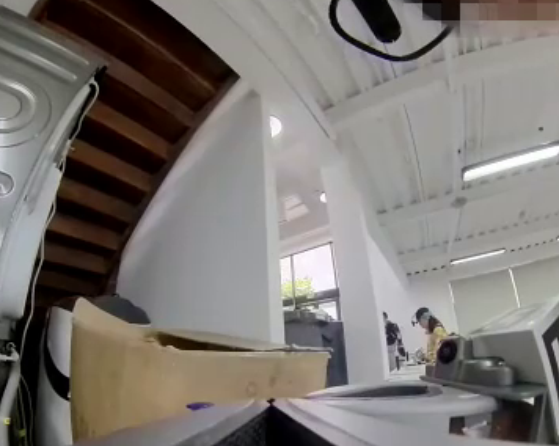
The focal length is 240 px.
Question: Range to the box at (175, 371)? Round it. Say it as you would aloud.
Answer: Twenty-six centimetres

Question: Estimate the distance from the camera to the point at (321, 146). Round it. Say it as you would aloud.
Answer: Two hundred two centimetres

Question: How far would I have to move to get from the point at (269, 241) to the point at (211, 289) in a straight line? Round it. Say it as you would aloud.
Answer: Forty centimetres

